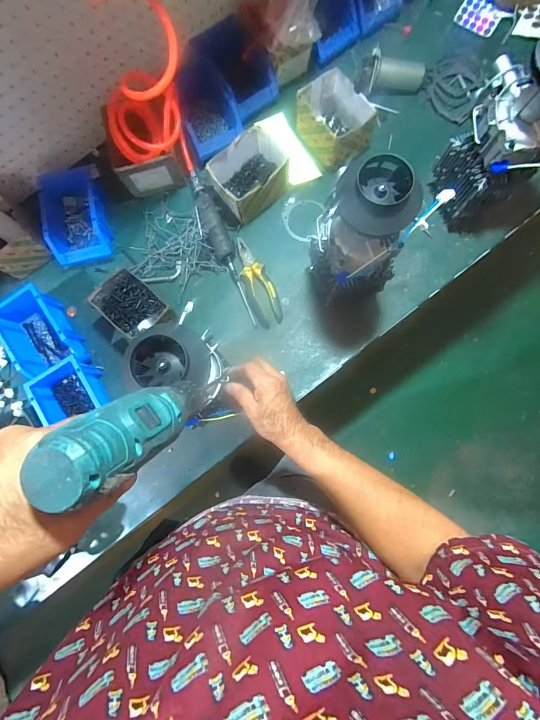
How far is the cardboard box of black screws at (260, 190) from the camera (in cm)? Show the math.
Opposite edges: (222, 201), (283, 151)
True span parallel to the image plane ≈ 16.8 cm
Span in pixels = √((283 − 222)² + (201 − 151)²) = 79 px
Focal length ≈ 340 px
Distance from the camera = focal length × true span ÷ span in pixels = 340 × 16.8 ÷ 79 = 72.3 cm
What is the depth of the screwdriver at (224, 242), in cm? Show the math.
Opposite edges: (190, 181), (255, 319)
True span parallel to the image plane ≈ 32.7 cm
Span in pixels = √((255 − 190)² + (319 − 181)²) = 153 px
Distance from the camera = focal length × true span ÷ span in pixels = 340 × 32.7 ÷ 153 = 72.7 cm
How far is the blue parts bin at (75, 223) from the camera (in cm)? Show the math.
Opposite edges: (64, 171), (83, 264)
True span parallel to the image plane ≈ 21.0 cm
Span in pixels = √((83 − 64)² + (264 − 171)²) = 95 px
Distance from the camera = focal length × true span ÷ span in pixels = 340 × 21.0 ÷ 95 = 75.2 cm
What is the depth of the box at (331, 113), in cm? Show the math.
Opposite edges: (309, 82), (360, 154)
True span parallel to the image plane ≈ 19.2 cm
Span in pixels = √((360 − 309)² + (154 − 82)²) = 88 px
Distance from the camera = focal length × true span ÷ span in pixels = 340 × 19.2 ÷ 88 = 74.2 cm
